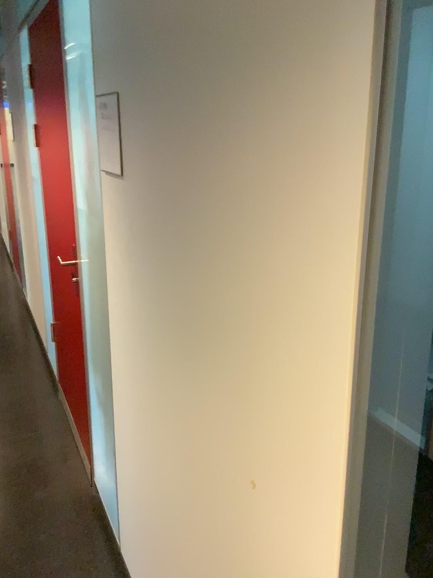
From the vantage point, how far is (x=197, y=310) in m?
1.07

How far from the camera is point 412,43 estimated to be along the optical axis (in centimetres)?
53

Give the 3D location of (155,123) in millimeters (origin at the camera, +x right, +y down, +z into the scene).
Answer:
(-130, -355, 1169)

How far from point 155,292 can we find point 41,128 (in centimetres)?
163

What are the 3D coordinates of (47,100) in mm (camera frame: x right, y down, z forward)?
(-776, -863, 2480)

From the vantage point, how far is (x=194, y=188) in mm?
1002

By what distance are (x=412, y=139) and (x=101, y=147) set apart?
128 centimetres

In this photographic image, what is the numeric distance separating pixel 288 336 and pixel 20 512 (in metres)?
2.09

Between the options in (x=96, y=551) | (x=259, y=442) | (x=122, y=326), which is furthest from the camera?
(x=96, y=551)

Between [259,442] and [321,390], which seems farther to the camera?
[259,442]

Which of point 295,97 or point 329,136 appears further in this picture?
point 295,97

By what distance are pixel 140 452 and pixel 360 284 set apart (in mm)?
1251

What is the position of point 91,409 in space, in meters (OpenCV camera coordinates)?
(-0.53, 0.51, 2.34)

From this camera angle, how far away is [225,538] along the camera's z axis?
107cm

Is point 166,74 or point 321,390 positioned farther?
point 166,74

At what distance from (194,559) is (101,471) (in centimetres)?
114

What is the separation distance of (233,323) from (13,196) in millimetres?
4158

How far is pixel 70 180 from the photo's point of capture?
2.37 metres

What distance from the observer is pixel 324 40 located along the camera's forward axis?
601mm

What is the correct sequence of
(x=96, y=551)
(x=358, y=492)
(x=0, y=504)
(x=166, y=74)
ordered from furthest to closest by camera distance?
(x=0, y=504)
(x=96, y=551)
(x=166, y=74)
(x=358, y=492)

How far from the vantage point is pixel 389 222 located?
572mm

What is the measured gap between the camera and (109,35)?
4.88 feet

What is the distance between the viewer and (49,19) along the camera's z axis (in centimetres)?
236
